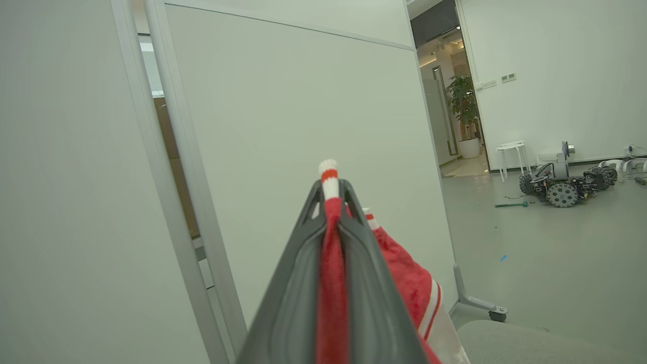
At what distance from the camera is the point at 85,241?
1.246ft

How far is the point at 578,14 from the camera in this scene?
2320 mm

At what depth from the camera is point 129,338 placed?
1.323 ft

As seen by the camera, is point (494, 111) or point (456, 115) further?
point (456, 115)

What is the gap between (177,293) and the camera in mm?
455

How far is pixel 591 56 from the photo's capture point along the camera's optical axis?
91.04 inches

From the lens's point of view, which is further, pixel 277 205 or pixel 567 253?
pixel 567 253

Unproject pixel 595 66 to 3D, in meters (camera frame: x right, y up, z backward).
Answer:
(2.704, 1.079, -2.311)

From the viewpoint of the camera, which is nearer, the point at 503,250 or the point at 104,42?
the point at 104,42

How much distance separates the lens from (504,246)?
159.3cm

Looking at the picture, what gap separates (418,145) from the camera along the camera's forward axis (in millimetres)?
1005

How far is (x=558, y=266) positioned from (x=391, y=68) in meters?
1.38

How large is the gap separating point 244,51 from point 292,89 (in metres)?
0.14

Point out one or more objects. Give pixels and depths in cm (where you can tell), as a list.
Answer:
- garment [331,283]
- wheeled machine [561,184]: 187.1 cm
- white stool [509,146]: 287.3 cm

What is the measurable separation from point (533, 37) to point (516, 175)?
1.56 metres

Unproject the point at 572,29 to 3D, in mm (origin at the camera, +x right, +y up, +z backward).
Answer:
(2550, 1492, -2379)

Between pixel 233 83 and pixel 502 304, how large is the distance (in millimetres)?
1435

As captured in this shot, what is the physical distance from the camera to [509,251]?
152.5 cm
